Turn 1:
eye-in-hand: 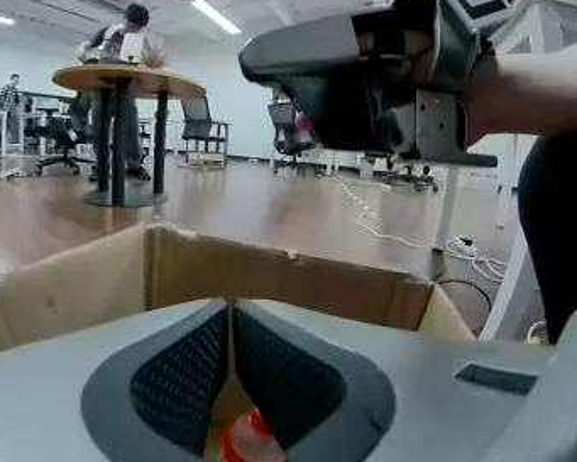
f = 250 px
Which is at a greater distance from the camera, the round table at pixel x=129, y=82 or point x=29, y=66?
Point x=29, y=66.
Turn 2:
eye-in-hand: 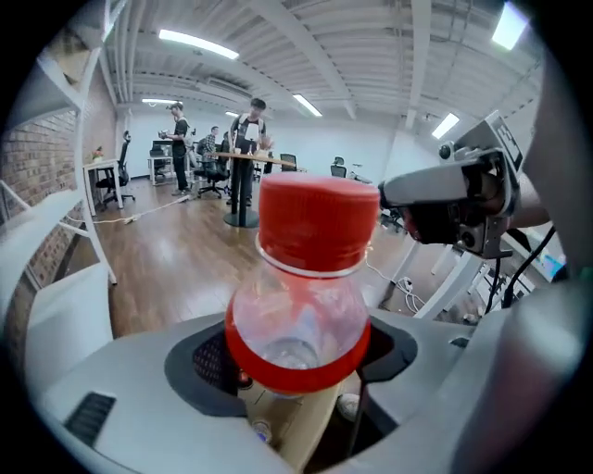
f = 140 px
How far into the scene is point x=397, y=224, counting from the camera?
290.3 cm.
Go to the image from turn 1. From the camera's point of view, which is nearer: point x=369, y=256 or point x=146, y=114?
Point x=369, y=256.
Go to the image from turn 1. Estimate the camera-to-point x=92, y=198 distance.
122.2 cm.
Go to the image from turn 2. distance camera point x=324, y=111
355.6 cm.
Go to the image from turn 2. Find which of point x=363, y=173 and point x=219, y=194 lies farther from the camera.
Point x=363, y=173.
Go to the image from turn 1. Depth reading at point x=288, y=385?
8.6 cm.
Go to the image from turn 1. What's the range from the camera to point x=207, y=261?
26.5 cm.
